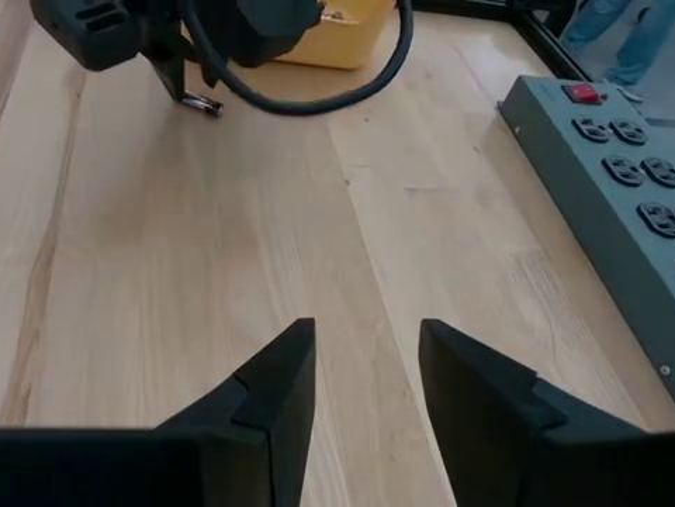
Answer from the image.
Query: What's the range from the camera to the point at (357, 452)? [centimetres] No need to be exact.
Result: 22cm
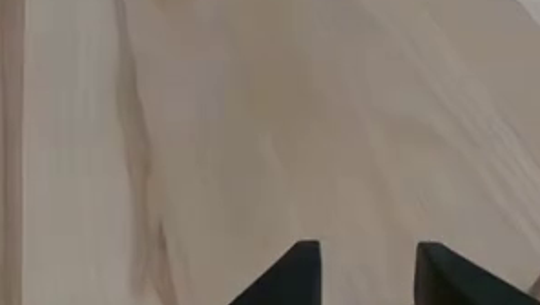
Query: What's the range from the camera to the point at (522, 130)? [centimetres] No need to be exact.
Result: 23cm
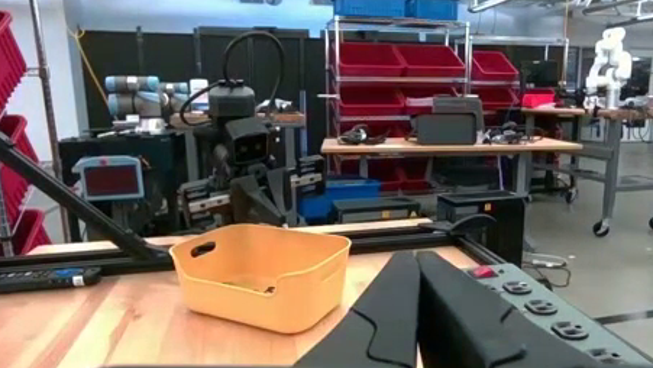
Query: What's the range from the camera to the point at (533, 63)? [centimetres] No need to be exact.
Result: 433cm
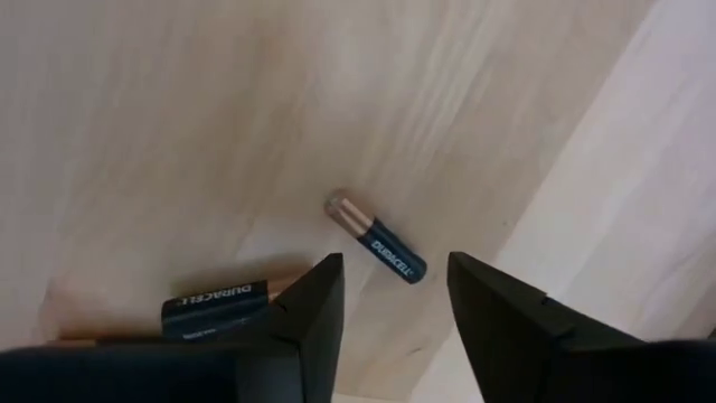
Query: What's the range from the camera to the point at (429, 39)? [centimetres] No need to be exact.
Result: 10cm
